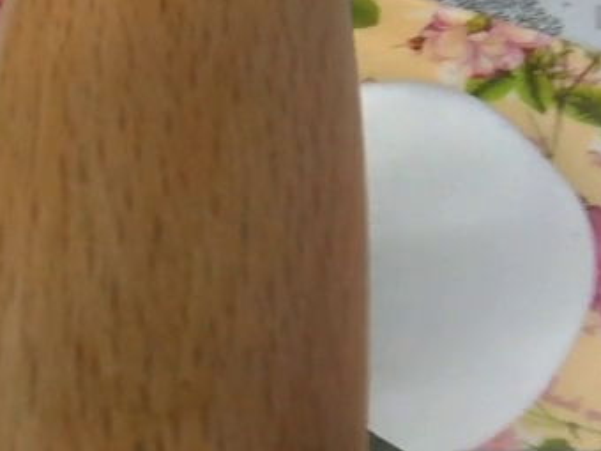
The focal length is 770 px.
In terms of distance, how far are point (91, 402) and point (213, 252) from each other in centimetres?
1.3

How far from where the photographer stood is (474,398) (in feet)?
0.76

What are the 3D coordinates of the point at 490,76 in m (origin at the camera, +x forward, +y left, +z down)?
(0.258, -0.058, -0.047)

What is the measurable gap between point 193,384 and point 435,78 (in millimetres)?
220

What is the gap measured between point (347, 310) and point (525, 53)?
0.693ft

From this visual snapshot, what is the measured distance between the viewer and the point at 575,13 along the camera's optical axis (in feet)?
0.90

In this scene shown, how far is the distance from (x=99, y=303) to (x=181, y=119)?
14mm

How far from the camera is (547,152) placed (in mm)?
258

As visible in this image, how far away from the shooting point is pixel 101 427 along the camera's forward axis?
48 mm

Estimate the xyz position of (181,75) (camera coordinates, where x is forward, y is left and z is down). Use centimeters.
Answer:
(5.5, 0.9, -1.1)

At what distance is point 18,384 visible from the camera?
0.159ft

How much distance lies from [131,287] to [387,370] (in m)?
0.18

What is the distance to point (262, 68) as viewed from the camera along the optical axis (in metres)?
0.06

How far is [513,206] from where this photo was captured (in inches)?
9.34

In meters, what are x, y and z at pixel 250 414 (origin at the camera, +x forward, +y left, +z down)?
(0.052, 0.004, 0.013)

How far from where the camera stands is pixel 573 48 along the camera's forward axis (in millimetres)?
251

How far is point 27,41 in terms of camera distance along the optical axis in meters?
0.06

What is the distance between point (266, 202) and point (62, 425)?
21 mm
